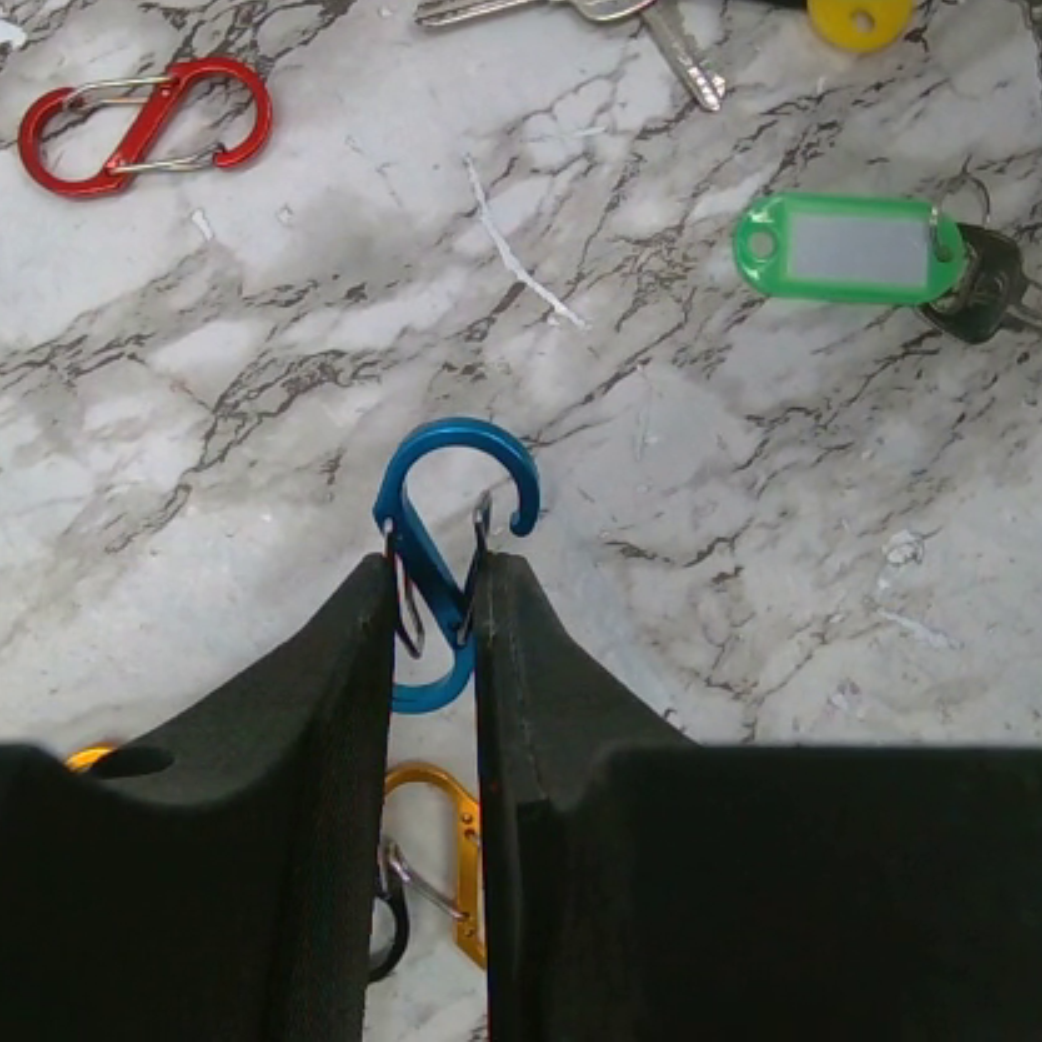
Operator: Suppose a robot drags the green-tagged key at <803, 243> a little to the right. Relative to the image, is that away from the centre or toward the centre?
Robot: Away from the centre.
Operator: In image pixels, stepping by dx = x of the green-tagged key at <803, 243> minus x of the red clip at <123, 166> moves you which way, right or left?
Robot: Right.
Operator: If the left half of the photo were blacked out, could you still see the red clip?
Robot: No.
